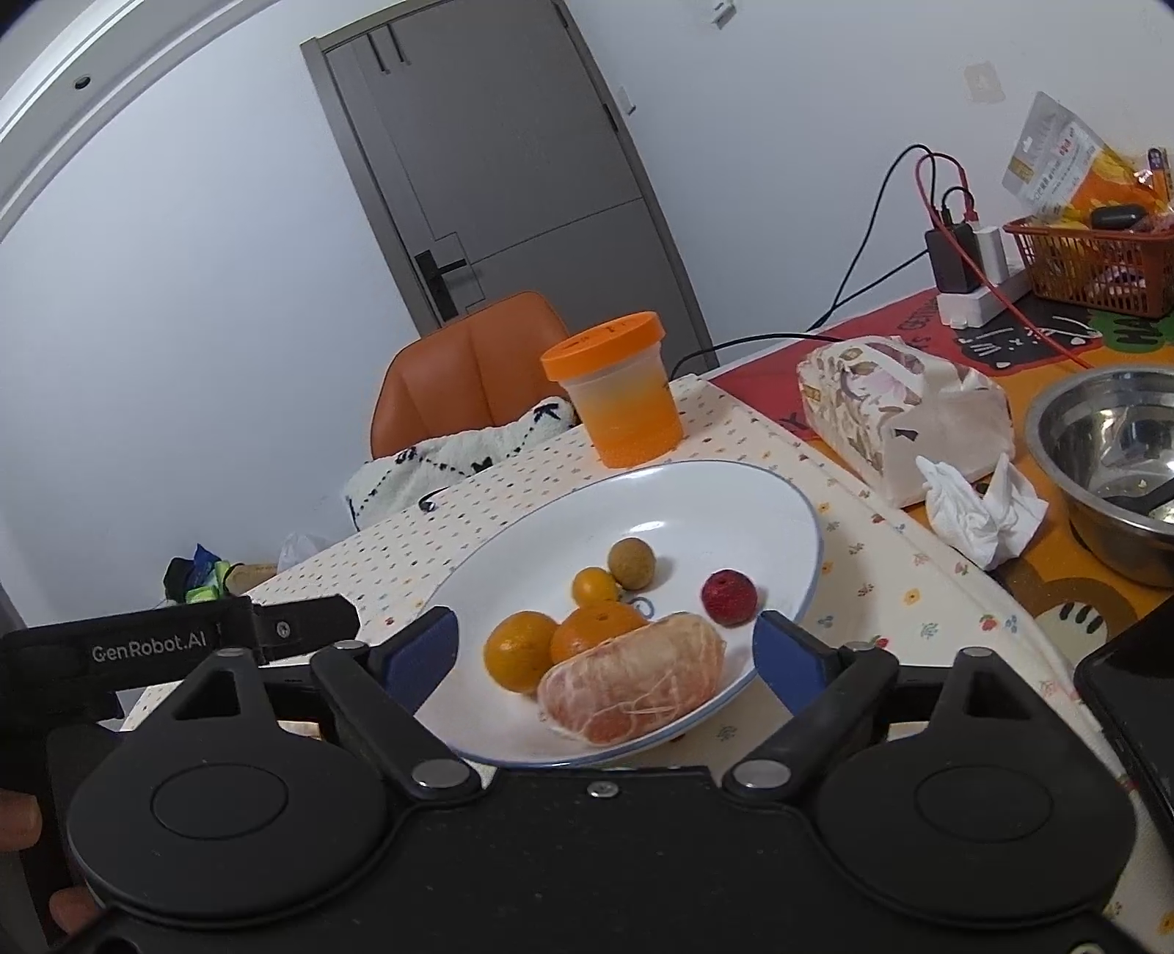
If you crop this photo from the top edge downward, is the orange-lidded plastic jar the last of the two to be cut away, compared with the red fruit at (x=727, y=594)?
no

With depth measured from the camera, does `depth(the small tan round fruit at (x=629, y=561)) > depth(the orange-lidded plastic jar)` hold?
no

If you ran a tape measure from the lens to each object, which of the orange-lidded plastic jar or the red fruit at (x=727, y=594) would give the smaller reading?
the red fruit

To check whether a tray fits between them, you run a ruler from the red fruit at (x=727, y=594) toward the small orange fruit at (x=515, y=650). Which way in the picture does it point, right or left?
left

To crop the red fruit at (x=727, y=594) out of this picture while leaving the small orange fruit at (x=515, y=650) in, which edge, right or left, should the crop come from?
right

